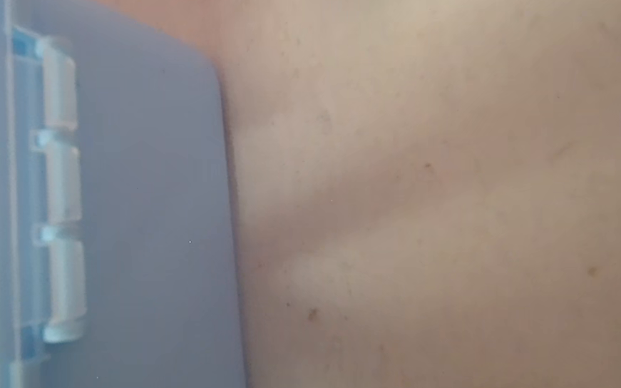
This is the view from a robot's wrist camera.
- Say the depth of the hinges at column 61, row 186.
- 90 millimeters
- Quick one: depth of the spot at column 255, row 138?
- 136 millimeters
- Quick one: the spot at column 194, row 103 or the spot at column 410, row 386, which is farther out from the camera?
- The spot at column 194, row 103
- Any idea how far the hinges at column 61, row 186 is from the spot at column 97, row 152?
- 15 millimeters
